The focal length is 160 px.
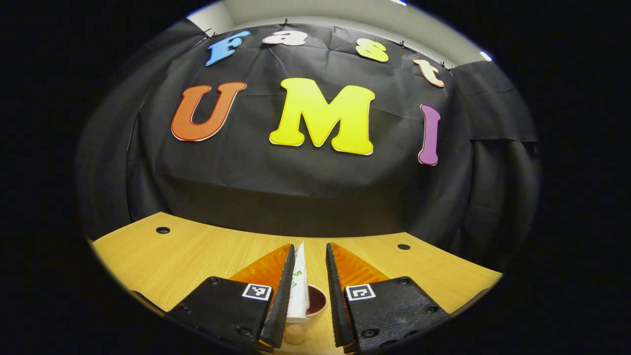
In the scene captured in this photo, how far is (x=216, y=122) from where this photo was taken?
0.420 metres

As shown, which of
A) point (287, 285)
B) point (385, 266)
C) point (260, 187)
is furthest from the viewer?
point (260, 187)

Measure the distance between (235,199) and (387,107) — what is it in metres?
0.650

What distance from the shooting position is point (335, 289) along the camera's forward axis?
64mm

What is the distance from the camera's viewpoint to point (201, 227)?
1.307 feet

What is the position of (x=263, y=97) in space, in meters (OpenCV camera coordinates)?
(-0.175, -0.330, 0.455)

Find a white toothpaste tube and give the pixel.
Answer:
[299,291]

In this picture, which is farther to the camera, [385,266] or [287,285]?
[385,266]

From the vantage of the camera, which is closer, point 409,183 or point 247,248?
point 247,248

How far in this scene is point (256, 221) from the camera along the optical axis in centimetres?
46.3

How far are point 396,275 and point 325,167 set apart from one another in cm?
40.7

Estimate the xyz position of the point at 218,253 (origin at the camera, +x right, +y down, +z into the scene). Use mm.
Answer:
(-236, 202, 298)

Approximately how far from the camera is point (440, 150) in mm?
516

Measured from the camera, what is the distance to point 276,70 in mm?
454

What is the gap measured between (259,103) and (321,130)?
24.1 centimetres

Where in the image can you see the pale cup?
(318,301)

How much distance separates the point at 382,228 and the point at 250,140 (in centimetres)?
59.3

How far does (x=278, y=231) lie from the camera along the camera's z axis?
1.586 ft

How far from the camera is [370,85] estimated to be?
1.597ft
